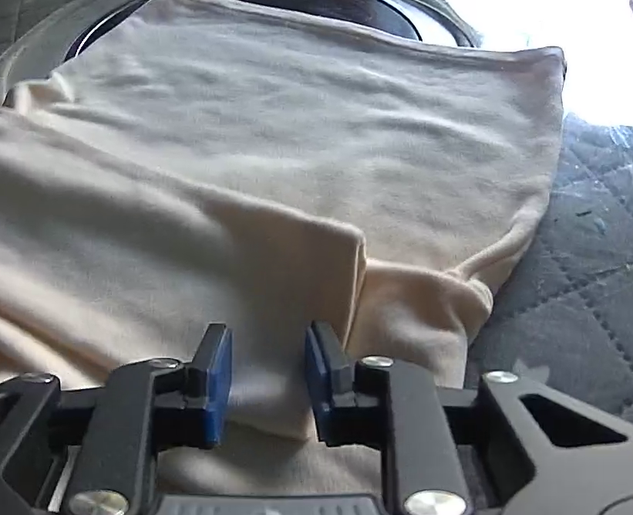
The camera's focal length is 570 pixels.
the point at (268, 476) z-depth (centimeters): 14
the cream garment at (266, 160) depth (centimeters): 26
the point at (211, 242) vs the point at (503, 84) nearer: point at (211, 242)
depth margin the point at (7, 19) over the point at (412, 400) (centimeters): 30
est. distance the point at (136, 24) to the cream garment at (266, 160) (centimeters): 18
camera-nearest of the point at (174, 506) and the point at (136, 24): point at (174, 506)
